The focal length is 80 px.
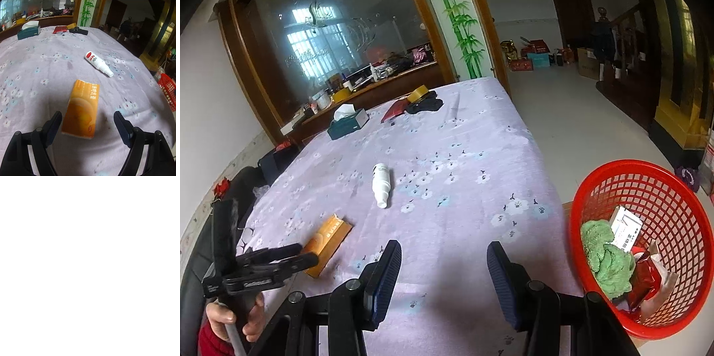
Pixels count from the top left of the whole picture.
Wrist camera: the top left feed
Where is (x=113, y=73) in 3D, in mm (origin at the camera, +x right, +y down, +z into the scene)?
(75, -42, 231)

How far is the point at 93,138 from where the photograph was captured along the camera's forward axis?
12.1cm

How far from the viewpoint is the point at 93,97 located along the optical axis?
0.141 metres

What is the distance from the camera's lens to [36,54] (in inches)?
9.22

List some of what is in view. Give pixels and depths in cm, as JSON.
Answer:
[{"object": "orange flat box", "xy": [81, 109], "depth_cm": 12.5}, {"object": "floral lilac tablecloth", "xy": [34, 68], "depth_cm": 19.4}, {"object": "white spray bottle", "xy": [98, 63], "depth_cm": 20.9}]

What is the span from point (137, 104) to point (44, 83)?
8.87 inches

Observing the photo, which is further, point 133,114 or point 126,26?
point 126,26

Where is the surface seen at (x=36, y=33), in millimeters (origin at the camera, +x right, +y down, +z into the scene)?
(-300, -324, 342)

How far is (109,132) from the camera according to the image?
0.425 feet

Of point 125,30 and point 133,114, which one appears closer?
point 133,114

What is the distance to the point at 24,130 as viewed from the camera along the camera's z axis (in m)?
0.102

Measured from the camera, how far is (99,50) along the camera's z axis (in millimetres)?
303

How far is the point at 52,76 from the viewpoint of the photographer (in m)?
0.186

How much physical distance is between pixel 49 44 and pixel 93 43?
0.652ft

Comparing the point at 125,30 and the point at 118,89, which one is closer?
the point at 118,89

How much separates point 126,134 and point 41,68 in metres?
0.230

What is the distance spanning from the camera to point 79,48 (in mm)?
290

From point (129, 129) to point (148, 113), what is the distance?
0.145m
